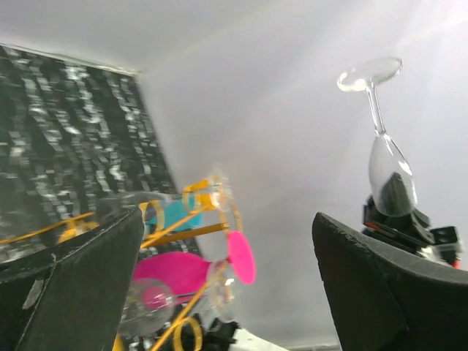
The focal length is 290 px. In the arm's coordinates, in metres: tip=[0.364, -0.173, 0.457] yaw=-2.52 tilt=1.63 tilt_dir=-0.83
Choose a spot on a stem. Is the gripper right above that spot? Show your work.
Stem: pixel (381, 131)
Spot straight below the gripper: left of the image
Error right in the image ≈ 0.171 m
Error up in the image ≈ 0.218 m
Image right, in the arm's axes = (cos(yaw), sin(yaw)) = (cos(-2.52), sin(-2.52)) = (-0.813, -0.582)
Image up, in the arm's axes = (-sin(yaw), cos(yaw)) = (0.582, -0.813)
Move = error right × image right + error up × image up = 0.171 × (-0.813, -0.582) + 0.218 × (0.582, -0.813) = (-0.012, -0.277) m
New position = tip + move = (0.364, -0.173) + (-0.012, -0.277) = (0.352, -0.450) m
Length of the move = √((-0.012)² + (-0.277)²) = 0.277 m
Lined up (within 0.02 m)? 0.277 ≥ 0.02, so no
